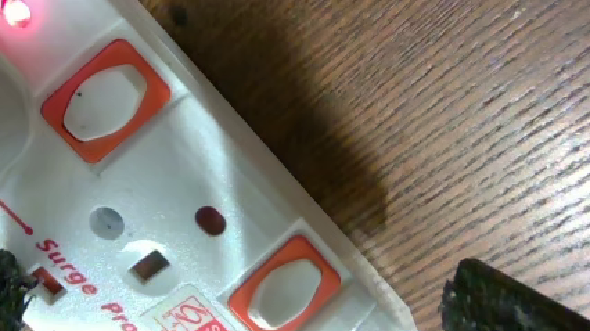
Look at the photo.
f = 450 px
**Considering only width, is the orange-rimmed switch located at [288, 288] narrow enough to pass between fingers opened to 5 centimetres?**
yep

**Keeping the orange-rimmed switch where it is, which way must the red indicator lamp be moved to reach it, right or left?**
right

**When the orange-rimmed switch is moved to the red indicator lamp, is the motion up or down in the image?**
up

